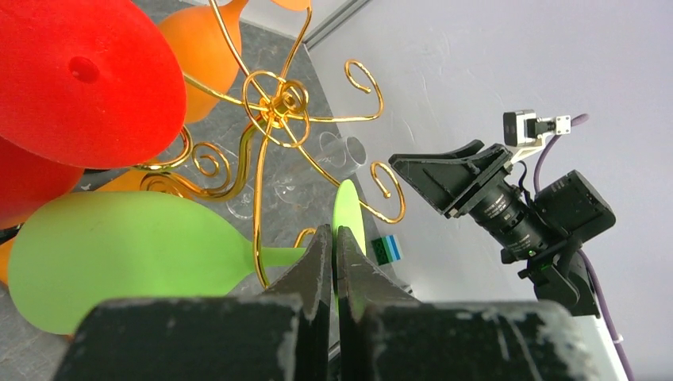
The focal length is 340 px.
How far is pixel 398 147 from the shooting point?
0.873m

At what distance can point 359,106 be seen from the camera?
91.9cm

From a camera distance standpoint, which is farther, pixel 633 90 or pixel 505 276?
pixel 505 276

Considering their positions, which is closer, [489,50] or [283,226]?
[283,226]

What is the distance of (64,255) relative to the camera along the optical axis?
0.163 m

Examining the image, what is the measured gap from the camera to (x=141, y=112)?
134 mm

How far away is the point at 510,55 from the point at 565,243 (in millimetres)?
476

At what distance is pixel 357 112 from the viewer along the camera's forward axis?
925 millimetres

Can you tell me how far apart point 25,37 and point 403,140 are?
795 mm

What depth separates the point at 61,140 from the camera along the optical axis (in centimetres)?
11.3

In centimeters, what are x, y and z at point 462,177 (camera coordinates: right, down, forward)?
(13.5, -1.6, 38.3)

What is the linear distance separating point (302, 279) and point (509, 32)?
794 mm

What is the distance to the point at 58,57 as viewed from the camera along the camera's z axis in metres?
0.117

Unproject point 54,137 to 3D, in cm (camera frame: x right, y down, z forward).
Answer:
(-9.5, -1.8, 11.2)

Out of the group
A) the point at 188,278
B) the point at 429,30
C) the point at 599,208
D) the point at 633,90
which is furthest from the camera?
the point at 429,30

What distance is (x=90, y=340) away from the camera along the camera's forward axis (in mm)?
31

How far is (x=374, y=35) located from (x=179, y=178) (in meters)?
0.717

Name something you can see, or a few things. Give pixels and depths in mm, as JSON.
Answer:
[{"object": "green bowl", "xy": [119, 254], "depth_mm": 161}]
